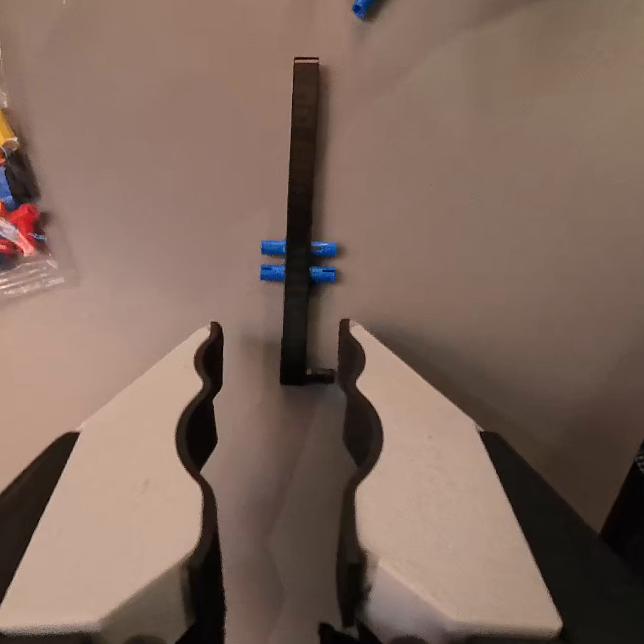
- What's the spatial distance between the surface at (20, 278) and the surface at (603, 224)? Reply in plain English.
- Measured in 3D, the distance from the surface at (20, 278) to the surface at (603, 224) is 190 millimeters.
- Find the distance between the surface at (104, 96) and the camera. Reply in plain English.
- The z-distance from the camera to the surface at (104, 96) is 173 millimeters.
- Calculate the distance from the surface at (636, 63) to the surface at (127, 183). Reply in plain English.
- Between the surface at (636, 63) and the surface at (127, 183), the distance is 164 millimeters.
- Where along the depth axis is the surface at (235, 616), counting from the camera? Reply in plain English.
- The distance from the camera to the surface at (235, 616) is 153 millimeters.
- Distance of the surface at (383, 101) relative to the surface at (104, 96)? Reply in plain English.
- From the surface at (104, 96) to the surface at (383, 101) it is 93 millimeters.
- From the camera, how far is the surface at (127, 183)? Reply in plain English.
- The surface at (127, 183) appears at a camera distance of 169 millimeters.
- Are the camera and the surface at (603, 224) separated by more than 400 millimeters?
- no
